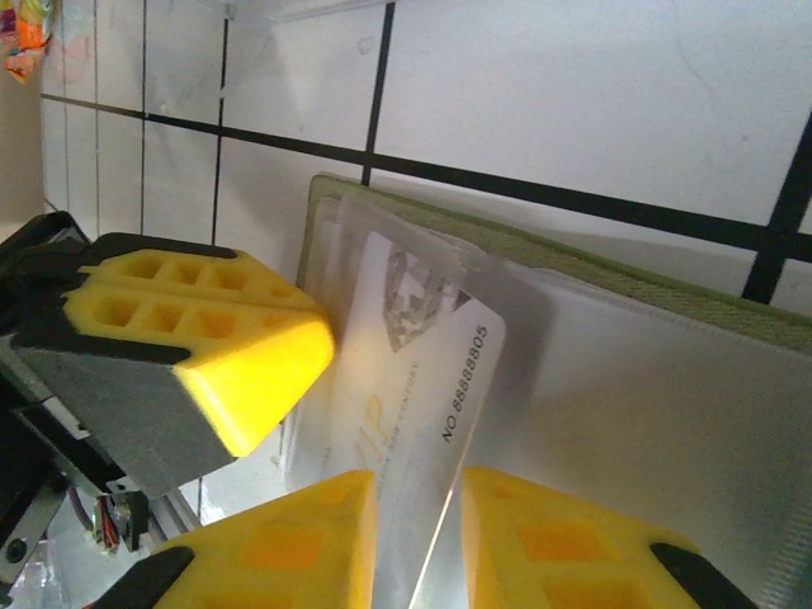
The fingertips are 0.030 meters off the work surface.
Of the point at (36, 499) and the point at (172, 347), the point at (172, 347) is lower.
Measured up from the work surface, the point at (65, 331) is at 0.072 meters.
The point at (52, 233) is 0.062 meters above the work surface.
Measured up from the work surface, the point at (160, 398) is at 0.056 meters.
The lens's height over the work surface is 0.093 meters.
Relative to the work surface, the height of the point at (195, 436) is 0.048 meters.
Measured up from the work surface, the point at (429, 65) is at 0.000 meters.
